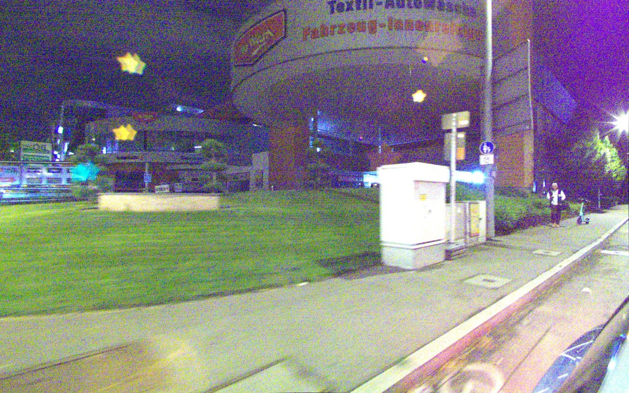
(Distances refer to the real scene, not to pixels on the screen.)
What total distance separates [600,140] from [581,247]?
98.6 ft

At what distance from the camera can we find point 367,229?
9046 mm

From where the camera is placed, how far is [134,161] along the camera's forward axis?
49.2 meters

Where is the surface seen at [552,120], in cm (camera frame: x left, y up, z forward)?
(-2981, 862, 4010)

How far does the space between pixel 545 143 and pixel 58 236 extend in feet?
145

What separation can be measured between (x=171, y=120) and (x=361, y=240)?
48.7 meters

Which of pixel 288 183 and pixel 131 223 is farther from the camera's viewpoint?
pixel 288 183

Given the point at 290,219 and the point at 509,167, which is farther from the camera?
the point at 509,167

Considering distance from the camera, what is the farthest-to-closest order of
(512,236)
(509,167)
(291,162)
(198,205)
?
1. (291,162)
2. (509,167)
3. (512,236)
4. (198,205)

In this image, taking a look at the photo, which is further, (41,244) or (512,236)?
(512,236)

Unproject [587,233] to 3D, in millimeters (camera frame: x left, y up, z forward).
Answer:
(-9683, -1364, 11373)

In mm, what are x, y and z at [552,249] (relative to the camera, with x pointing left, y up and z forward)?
(-6006, -1346, 8075)

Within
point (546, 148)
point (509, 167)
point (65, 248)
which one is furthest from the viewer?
point (546, 148)

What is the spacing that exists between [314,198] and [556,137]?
40760 millimetres

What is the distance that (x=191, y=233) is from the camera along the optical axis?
6279mm

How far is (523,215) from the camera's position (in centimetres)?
1386

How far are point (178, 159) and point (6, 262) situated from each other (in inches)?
1889

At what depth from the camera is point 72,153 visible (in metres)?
12.4

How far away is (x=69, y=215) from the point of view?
22.9 feet

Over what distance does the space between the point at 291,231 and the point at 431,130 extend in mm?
49633

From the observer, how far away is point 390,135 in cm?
5544

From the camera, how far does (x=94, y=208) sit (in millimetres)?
8710

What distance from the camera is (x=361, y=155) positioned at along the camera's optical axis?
183 feet
